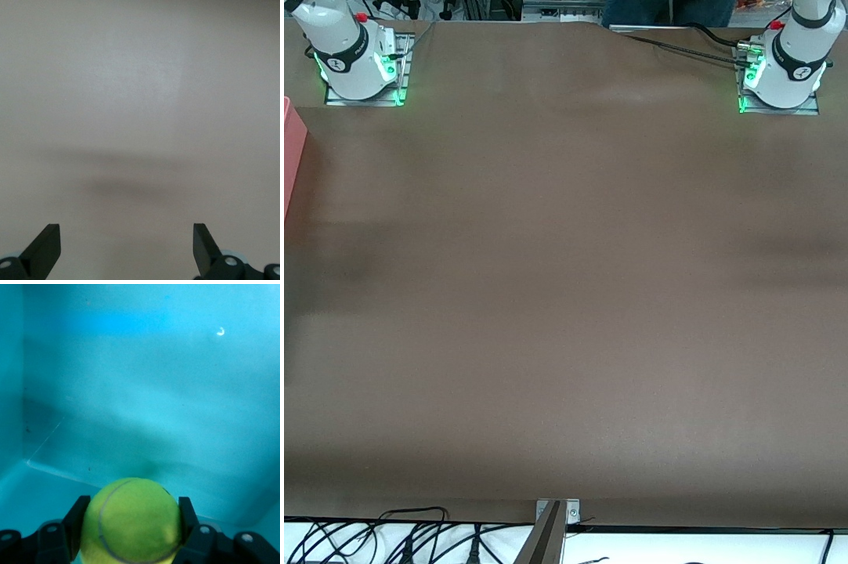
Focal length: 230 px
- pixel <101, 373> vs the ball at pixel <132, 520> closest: the ball at pixel <132, 520>
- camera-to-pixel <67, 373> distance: 153 millimeters
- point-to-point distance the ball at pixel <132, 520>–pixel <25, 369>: 120 millimeters
